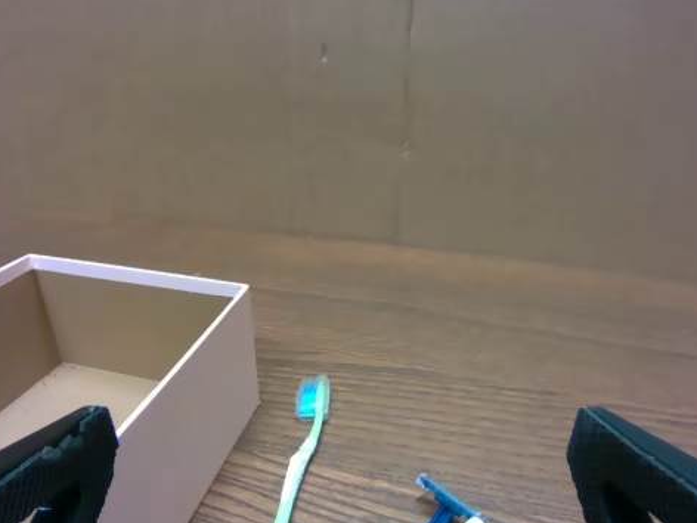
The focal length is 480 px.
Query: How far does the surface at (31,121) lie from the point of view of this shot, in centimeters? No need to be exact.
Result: around 71 centimeters
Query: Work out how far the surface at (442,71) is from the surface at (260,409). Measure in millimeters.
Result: around 417 millimeters
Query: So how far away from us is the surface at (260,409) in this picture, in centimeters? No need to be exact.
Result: around 36 centimeters
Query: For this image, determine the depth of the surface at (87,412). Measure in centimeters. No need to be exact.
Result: around 9 centimeters
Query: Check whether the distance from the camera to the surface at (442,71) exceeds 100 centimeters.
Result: no
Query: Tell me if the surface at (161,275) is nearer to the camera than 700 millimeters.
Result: yes
